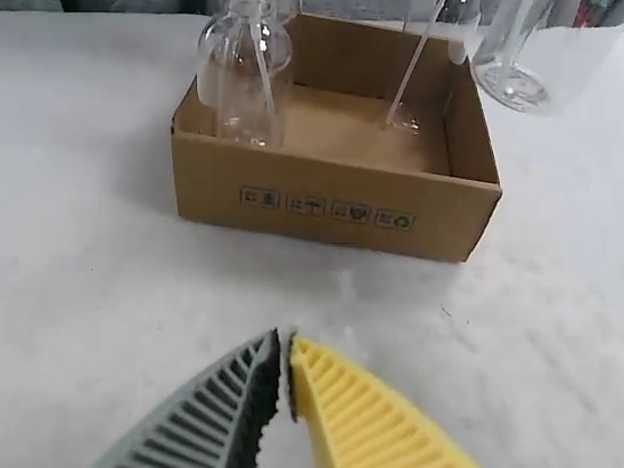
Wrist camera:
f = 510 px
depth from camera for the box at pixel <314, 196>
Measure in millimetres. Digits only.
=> 282
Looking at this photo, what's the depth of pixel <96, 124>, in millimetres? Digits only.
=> 358
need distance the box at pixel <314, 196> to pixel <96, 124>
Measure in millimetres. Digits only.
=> 176
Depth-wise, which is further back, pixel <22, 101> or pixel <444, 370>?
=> pixel <22, 101>
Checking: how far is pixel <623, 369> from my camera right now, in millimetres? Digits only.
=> 248
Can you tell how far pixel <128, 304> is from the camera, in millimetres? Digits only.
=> 256
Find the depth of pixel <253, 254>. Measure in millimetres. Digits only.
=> 286
